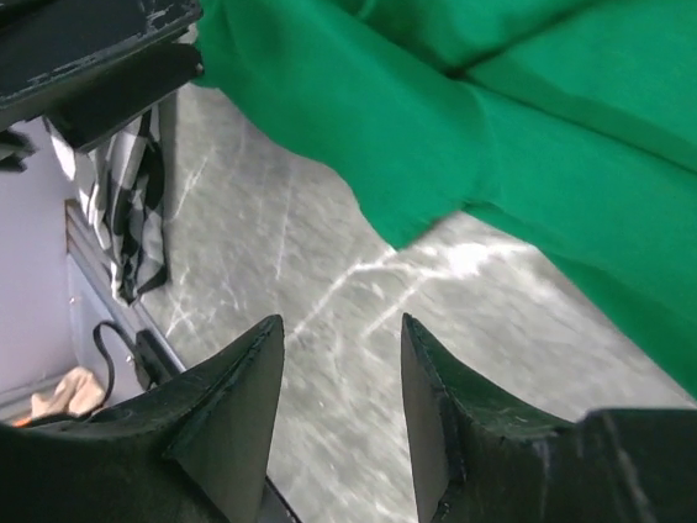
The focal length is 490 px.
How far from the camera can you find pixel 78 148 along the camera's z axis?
239 mm

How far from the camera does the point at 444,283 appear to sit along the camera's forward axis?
0.208m

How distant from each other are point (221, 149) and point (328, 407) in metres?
0.173

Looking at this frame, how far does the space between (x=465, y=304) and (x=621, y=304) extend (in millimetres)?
63

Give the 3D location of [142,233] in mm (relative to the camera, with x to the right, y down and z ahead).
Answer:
(-161, -22, 382)

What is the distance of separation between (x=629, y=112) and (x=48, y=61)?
17.3 centimetres

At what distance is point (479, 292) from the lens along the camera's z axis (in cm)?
19.7

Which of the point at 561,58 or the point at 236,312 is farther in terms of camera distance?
the point at 236,312

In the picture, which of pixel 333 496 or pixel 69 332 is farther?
pixel 69 332

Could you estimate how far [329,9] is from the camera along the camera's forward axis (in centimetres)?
16.6

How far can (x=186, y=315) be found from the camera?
1.332 ft

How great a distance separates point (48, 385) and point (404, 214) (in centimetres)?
67.7

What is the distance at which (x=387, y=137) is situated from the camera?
0.176 metres

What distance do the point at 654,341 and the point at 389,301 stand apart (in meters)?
0.115

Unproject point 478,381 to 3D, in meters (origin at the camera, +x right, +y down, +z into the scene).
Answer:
(0.025, 0.023, 0.092)

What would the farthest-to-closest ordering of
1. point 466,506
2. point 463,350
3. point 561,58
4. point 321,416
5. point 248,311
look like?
point 248,311 → point 321,416 → point 463,350 → point 561,58 → point 466,506

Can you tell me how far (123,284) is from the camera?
0.404 m

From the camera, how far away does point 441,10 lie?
0.168 m

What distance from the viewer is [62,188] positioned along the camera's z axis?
538 millimetres

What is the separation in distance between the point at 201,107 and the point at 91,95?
84mm

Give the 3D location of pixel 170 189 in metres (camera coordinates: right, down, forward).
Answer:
(-0.134, -0.055, 0.369)

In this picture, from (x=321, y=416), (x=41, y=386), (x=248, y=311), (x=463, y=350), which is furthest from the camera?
(x=41, y=386)

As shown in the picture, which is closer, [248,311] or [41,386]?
[248,311]
